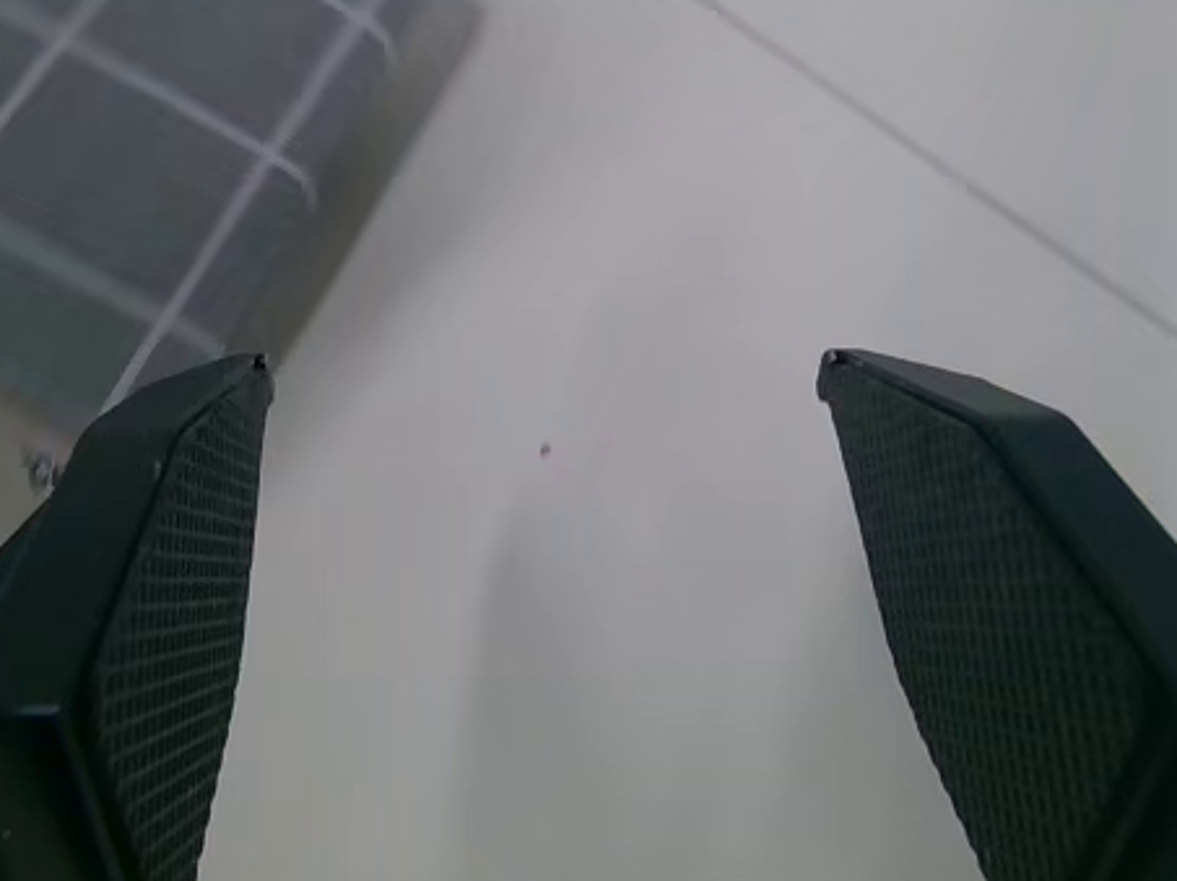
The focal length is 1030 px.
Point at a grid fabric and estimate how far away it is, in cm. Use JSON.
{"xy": [1030, 689], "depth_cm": 6.7}
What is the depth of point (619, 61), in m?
0.232
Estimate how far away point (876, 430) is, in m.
0.092
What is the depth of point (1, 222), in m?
0.166
